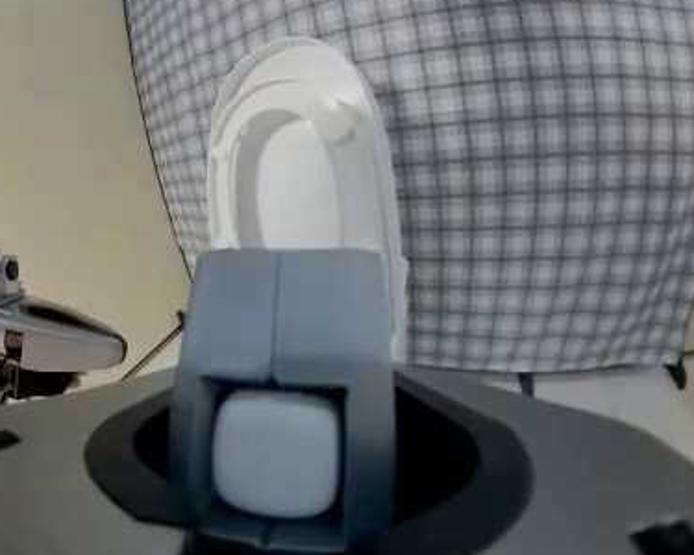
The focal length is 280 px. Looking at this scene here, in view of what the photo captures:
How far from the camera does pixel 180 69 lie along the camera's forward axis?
67.1 cm

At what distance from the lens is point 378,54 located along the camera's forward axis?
19.26 inches

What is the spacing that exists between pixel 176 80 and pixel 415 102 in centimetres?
82.8

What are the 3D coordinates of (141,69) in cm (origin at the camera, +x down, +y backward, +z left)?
(-82.8, -74.1, 82.6)

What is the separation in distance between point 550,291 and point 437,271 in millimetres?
303

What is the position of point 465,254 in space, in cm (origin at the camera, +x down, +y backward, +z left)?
(-5.1, -69.0, -29.7)

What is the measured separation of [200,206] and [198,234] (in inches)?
5.83

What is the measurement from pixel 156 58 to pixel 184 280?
1007mm

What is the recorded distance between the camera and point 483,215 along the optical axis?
0.625 meters

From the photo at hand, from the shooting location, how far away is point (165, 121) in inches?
32.54

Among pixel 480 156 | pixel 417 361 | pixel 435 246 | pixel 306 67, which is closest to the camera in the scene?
pixel 306 67

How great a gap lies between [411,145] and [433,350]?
2.006ft

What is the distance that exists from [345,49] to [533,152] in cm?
47.7

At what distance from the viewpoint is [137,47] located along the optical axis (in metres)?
0.688

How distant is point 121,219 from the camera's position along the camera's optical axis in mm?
875

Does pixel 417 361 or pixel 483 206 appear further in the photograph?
pixel 417 361

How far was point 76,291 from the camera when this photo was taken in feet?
2.401

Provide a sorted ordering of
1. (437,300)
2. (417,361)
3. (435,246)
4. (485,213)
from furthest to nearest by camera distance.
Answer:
1. (417,361)
2. (437,300)
3. (435,246)
4. (485,213)

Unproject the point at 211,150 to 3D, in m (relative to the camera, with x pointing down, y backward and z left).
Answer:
(-0.238, -0.453, 0.256)

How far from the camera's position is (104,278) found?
83.7 cm

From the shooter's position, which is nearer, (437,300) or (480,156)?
(480,156)

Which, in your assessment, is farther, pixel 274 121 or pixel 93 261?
pixel 93 261

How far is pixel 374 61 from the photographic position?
1.640 ft
